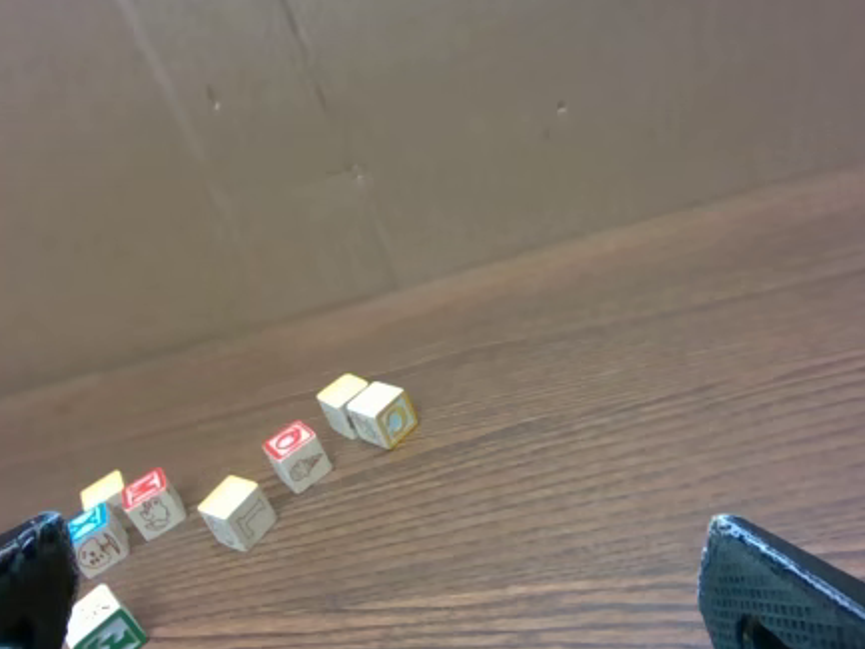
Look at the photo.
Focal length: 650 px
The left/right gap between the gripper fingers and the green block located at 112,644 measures 149 mm to the left.
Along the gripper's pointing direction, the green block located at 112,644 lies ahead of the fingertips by 171 mm.
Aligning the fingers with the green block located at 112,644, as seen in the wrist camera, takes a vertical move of 238 mm down.
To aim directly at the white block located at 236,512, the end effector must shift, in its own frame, down.
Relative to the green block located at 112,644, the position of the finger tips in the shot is higher.
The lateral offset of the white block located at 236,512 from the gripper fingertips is 90 mm to the left.
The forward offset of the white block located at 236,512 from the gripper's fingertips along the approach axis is 231 mm.
